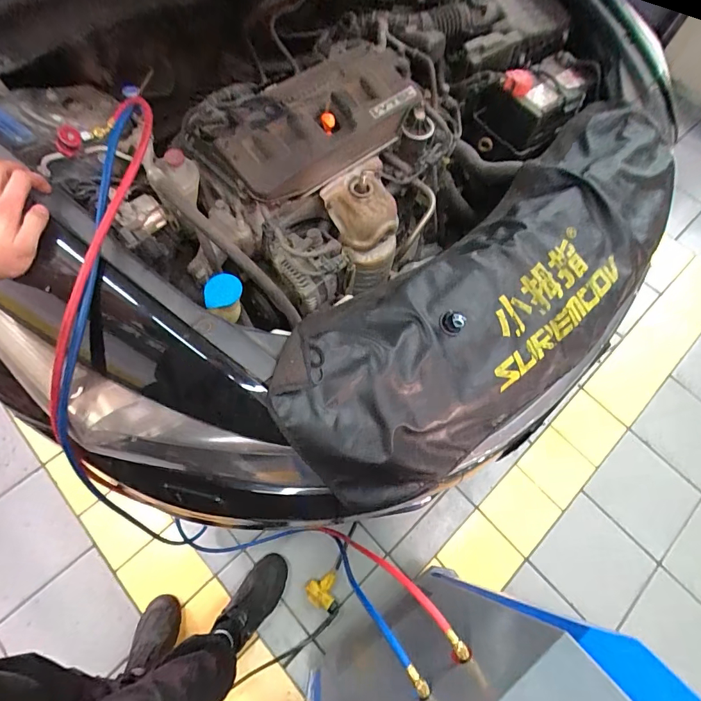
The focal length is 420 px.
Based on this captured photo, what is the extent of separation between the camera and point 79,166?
71.6 centimetres

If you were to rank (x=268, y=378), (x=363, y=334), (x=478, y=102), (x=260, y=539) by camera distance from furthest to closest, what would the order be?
(x=260, y=539), (x=478, y=102), (x=363, y=334), (x=268, y=378)

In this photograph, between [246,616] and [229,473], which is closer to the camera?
[229,473]

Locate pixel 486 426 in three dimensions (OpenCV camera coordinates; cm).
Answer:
(25.7, 14.3, 78.6)

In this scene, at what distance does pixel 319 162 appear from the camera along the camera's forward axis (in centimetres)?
79.5

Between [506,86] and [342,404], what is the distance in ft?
2.844

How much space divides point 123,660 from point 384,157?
149.6 centimetres

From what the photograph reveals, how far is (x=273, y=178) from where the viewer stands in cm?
79.5

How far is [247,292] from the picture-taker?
98.5 centimetres

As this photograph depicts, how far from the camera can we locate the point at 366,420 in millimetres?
659

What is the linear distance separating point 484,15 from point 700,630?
6.076 feet

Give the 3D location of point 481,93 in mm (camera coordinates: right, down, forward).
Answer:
(324, -635, 1031)

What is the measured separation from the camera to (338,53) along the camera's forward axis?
0.932 metres

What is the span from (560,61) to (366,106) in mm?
598

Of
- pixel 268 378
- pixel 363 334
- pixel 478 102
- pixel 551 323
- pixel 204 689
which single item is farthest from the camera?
pixel 478 102

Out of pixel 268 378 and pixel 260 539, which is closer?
pixel 268 378

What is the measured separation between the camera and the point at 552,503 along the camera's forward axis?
1.434 m

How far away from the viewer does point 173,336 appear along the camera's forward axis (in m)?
0.613

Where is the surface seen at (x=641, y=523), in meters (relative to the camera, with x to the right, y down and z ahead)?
(0.967, 0.577, 1.386)

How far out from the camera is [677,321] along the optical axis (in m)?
1.717

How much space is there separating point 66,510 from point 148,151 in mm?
1151

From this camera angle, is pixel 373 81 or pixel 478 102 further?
pixel 478 102

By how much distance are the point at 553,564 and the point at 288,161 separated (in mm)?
1510
